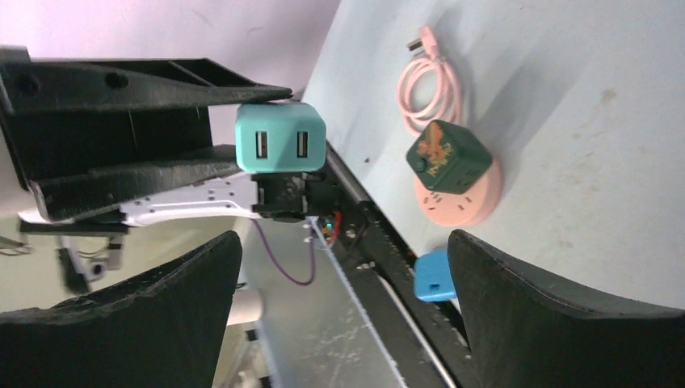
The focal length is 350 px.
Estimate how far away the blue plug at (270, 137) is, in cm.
15.2
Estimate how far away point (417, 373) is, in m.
0.45
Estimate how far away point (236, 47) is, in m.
0.68
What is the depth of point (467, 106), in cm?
41.8
